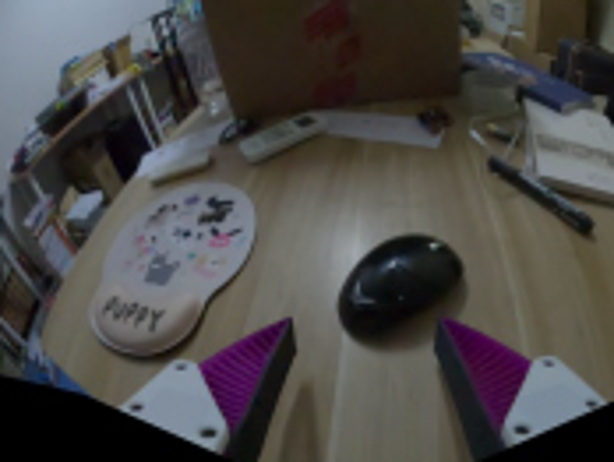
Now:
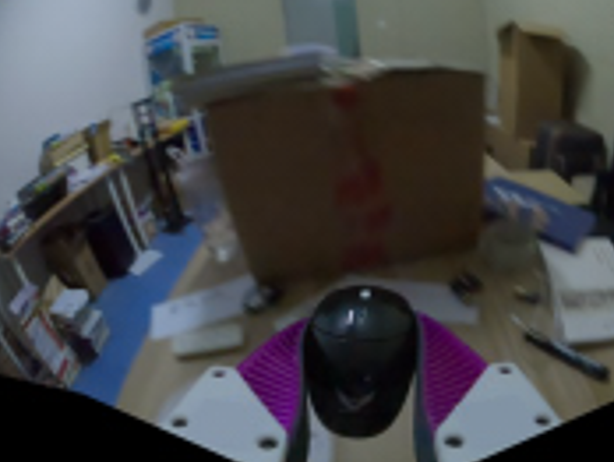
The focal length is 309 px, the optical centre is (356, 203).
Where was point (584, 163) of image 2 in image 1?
[604, 85]
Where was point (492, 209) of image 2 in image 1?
[475, 65]
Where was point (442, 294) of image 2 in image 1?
[408, 124]
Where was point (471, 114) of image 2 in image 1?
out of view
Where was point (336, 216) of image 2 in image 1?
[308, 48]
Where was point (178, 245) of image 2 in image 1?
hidden
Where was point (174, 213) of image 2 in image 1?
hidden
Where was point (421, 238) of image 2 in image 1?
[395, 76]
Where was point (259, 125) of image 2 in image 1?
out of view
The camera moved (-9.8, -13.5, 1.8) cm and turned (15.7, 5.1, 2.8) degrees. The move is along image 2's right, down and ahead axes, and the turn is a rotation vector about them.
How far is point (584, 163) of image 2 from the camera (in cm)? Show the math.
Same point in image 1: (604, 85)
Lens distortion: too large to triangulate
Depth ≈ 146.2 cm
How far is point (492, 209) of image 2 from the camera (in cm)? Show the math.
Same point in image 1: (475, 65)
Lens distortion: too large to triangulate
Depth ≈ 59.2 cm
